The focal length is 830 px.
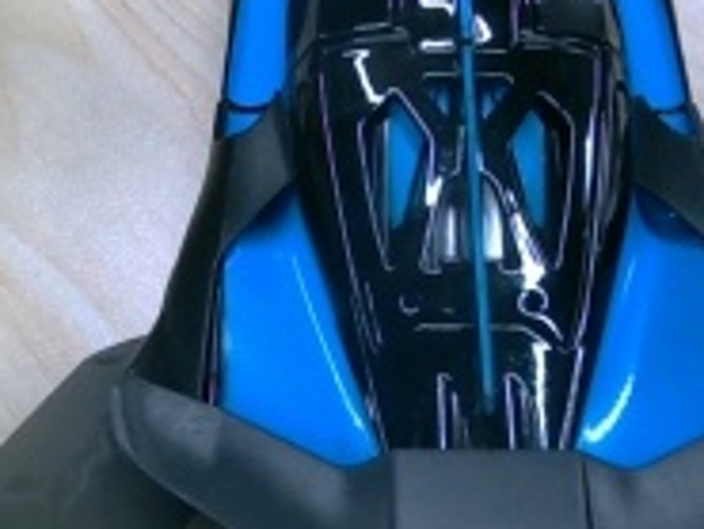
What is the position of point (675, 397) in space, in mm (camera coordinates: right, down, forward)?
(28, 12, 70)

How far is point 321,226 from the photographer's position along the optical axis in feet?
0.27

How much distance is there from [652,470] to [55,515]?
47 millimetres

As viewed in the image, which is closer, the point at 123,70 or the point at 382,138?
the point at 382,138

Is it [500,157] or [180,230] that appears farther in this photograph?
[180,230]

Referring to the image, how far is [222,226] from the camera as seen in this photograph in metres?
0.08

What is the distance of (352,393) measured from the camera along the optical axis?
0.238 ft

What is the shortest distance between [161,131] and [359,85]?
0.06 metres

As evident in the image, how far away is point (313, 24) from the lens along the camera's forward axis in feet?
0.31

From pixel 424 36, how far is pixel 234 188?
0.083 ft

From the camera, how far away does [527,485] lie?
63mm

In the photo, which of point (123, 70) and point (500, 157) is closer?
point (500, 157)

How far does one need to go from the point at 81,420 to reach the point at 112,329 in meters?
0.05

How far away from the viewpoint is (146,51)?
0.15m

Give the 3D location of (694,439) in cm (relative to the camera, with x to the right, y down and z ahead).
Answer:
(2.9, 1.5, 6.7)

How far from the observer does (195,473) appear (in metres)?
0.07

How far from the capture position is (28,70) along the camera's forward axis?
15.2 centimetres

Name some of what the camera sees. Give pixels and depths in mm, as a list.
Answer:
- car (466, 169): 81 mm
